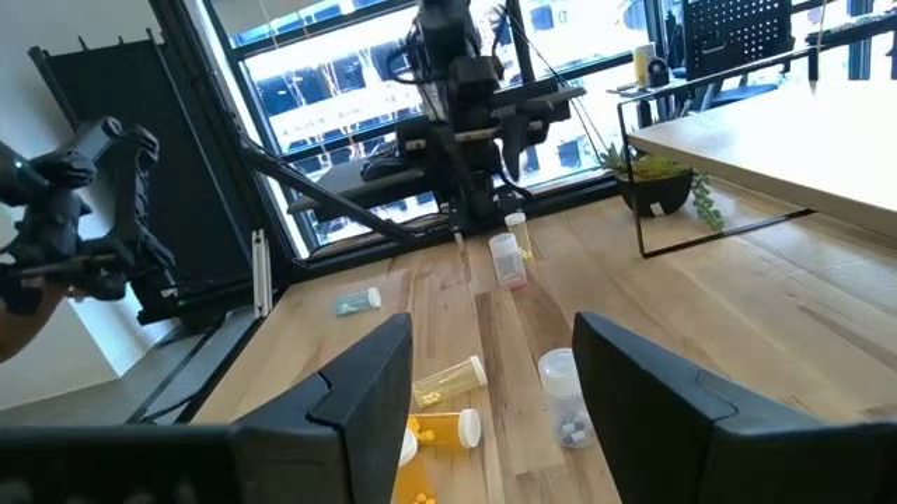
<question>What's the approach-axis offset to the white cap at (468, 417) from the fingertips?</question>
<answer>17.0 centimetres</answer>
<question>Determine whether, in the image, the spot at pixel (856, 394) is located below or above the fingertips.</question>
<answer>below</answer>
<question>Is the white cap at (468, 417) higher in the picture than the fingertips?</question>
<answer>no</answer>
